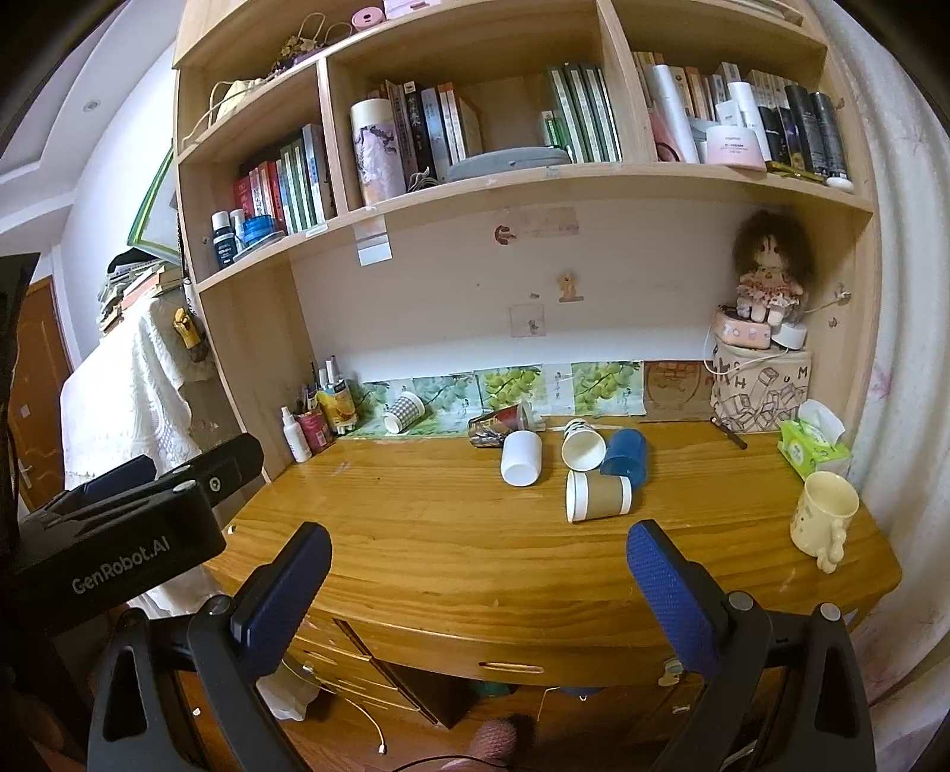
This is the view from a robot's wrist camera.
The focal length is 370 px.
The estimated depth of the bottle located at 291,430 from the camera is 0.761 metres.
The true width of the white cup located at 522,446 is 0.063 metres.
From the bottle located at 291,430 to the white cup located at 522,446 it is 0.527 metres.
